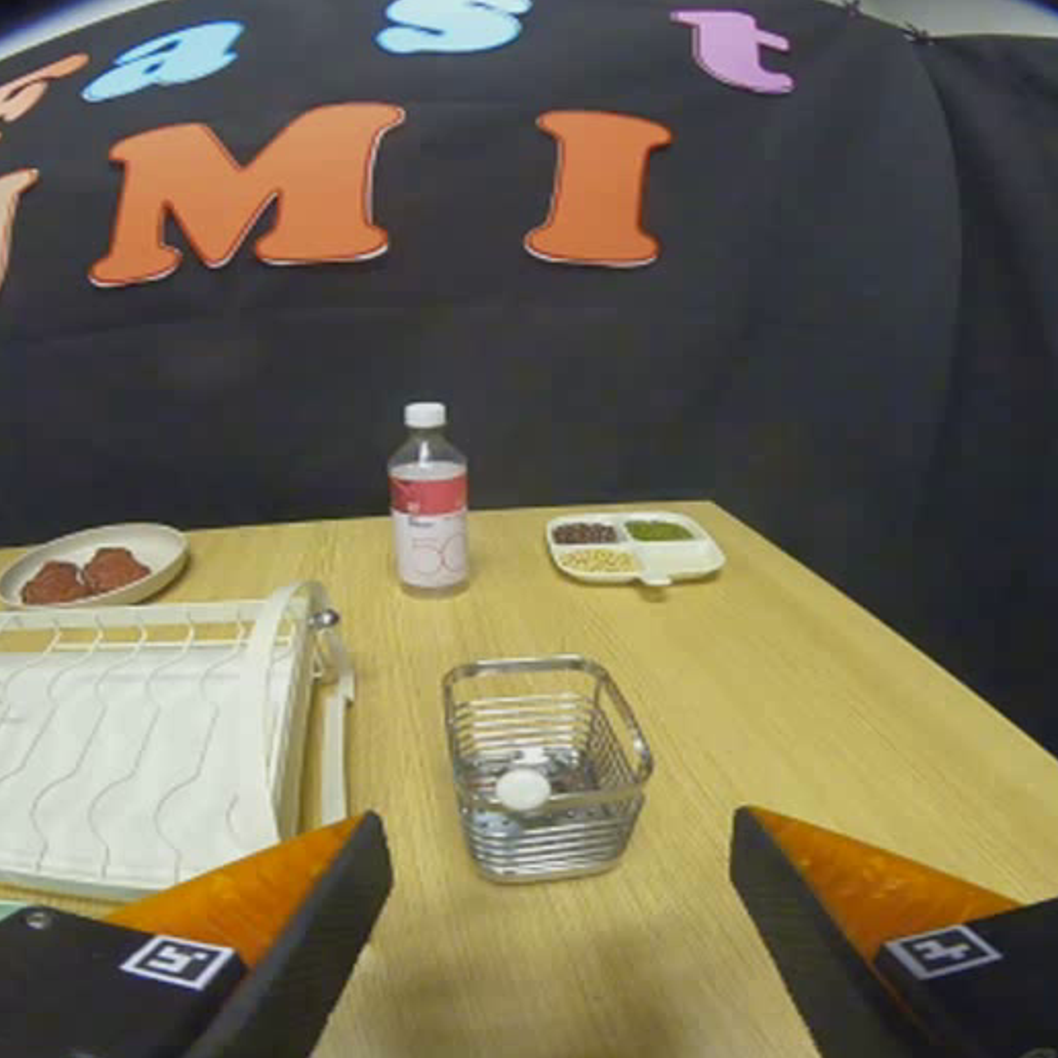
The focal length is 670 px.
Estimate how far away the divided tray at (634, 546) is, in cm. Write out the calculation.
Actual span: about 16.0 cm
Edges: (548, 549), (722, 549)
Span in the image = 722 - 548 = 174 px
Depth = focal length * actual span / span in the image = 670 * 16.0 / 174 = 61.6 cm
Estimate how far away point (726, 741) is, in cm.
36.7
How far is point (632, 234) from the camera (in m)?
0.640
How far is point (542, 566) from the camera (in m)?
0.595
